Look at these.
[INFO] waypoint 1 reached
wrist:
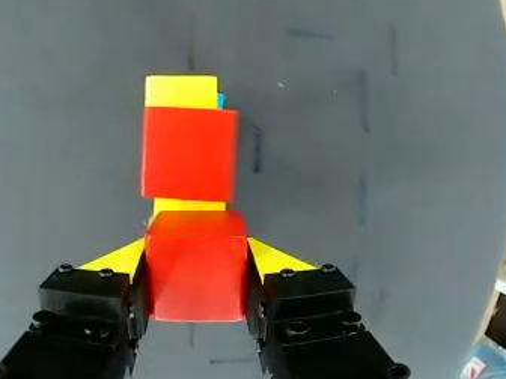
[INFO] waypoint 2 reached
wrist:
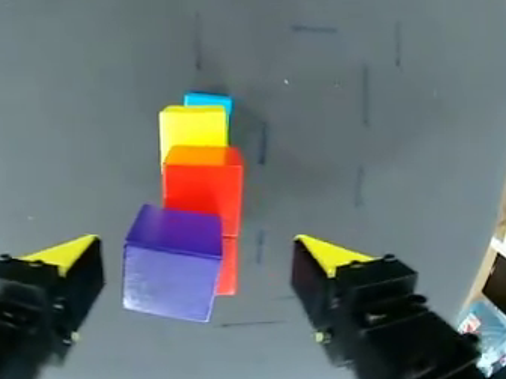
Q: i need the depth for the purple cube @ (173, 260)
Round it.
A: 9 cm.
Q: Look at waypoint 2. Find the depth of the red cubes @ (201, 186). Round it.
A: 12 cm.
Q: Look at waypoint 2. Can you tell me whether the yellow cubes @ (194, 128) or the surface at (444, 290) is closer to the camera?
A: The yellow cubes @ (194, 128).
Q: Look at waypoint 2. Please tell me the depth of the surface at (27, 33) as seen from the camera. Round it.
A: 18 cm.
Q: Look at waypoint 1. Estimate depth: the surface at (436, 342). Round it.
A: 28 cm.
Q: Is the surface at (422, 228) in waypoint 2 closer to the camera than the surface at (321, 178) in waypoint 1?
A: No.
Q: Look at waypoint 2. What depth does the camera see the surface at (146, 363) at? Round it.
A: 31 cm.
